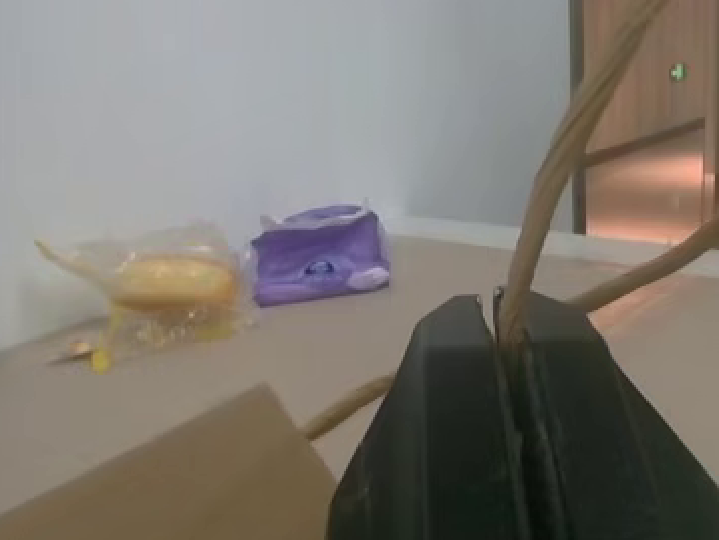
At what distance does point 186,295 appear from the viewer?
629mm

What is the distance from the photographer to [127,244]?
657mm

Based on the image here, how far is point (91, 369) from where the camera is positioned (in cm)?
60.4

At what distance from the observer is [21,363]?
63.6 centimetres

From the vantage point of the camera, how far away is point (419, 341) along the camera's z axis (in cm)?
7.8

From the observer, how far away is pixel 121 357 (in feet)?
2.022

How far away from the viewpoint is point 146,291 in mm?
627

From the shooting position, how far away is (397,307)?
66.8 cm

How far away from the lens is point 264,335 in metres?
0.636
